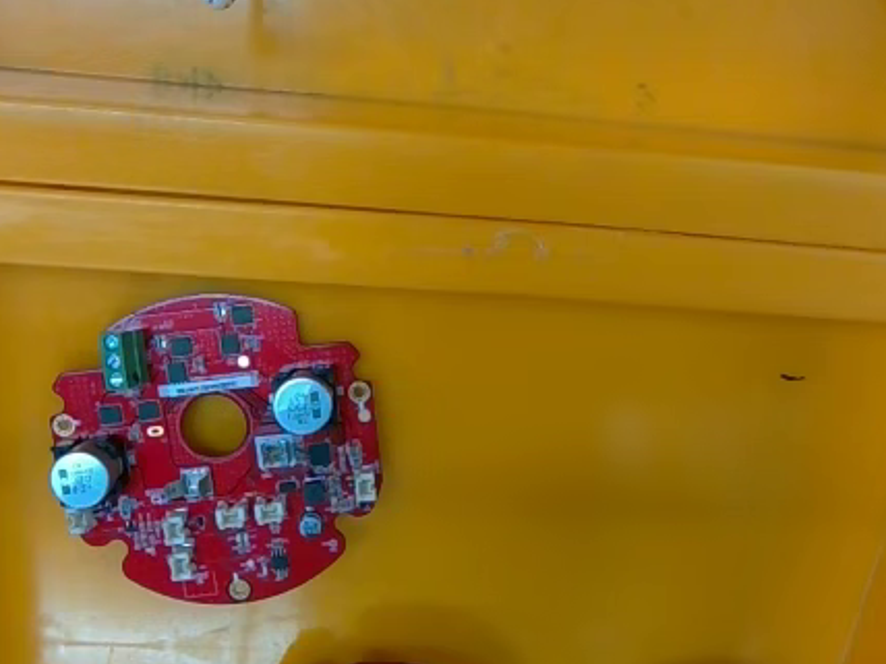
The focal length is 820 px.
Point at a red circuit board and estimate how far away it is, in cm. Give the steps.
Position in the image: (230, 526)
Edges: (199, 297), (233, 601)
Apparent span = √((233 - 199)² + (601 - 297)²) = 306 px
Actual span ≈ 9.1 cm
Distance = focal length · actual span / apparent span = 820 · 9.1 / 306 = 24.4 cm
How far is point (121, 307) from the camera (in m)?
0.227
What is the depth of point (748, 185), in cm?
16.1
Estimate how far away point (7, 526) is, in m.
0.249
